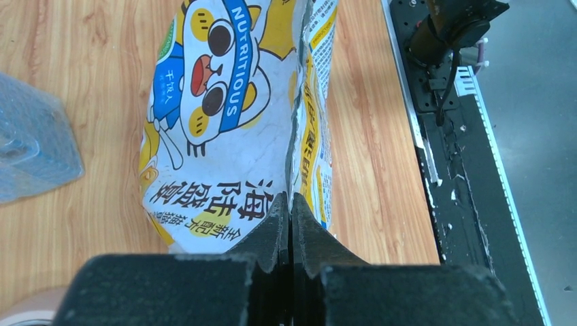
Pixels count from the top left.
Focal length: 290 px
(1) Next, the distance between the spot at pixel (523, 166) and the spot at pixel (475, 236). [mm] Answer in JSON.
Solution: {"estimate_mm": 142}
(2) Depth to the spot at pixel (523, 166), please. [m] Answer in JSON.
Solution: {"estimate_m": 0.442}
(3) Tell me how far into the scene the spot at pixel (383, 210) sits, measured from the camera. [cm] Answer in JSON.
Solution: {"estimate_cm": 39.9}
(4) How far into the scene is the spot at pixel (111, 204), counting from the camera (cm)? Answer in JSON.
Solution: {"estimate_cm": 35.6}
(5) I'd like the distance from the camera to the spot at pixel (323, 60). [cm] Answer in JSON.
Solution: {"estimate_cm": 27.6}
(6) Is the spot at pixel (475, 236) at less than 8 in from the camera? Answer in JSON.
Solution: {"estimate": false}
